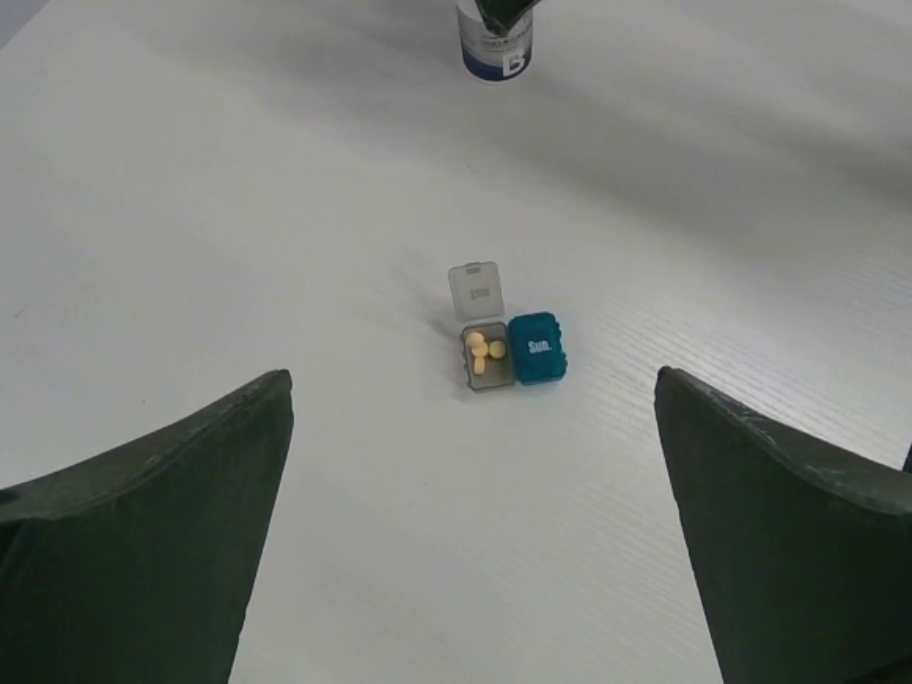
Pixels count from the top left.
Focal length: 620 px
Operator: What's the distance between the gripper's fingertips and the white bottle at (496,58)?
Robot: 0.326m.
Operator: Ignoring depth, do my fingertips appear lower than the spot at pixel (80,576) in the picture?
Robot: No.
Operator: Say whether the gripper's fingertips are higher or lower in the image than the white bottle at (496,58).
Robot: Lower.
